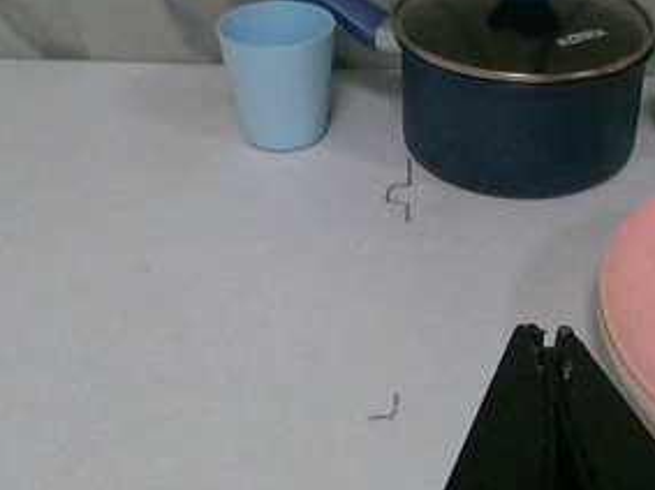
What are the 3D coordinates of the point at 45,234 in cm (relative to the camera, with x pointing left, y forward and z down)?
(16.4, 56.9, -0.8)

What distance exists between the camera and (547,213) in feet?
1.83

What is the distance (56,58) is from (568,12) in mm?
413

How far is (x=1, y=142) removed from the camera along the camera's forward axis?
65.5 centimetres

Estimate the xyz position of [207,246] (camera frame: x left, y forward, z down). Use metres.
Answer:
(0.068, 0.550, 0.000)

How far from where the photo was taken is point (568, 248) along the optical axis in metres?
0.53

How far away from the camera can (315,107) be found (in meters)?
0.62

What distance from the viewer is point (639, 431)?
8.1cm

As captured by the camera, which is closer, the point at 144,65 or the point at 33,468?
the point at 33,468

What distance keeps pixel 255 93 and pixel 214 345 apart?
0.617 feet

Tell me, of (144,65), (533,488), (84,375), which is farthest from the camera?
(144,65)

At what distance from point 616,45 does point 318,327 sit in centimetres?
24.4

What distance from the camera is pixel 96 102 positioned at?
694mm

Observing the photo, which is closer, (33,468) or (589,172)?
(33,468)

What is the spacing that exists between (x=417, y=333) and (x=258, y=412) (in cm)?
9.0

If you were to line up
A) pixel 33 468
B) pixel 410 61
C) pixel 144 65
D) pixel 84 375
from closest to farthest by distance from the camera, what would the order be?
pixel 33 468 → pixel 84 375 → pixel 410 61 → pixel 144 65

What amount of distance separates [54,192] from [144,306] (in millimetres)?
136

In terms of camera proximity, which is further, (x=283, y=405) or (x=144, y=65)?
(x=144, y=65)

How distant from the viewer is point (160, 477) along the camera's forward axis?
0.42 meters

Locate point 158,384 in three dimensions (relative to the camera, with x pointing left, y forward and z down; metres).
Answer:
(0.079, 0.465, 0.066)

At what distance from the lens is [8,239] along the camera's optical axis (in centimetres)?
56.8

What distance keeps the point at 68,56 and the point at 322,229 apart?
0.31 m

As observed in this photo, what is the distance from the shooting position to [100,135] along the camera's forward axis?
0.66 m
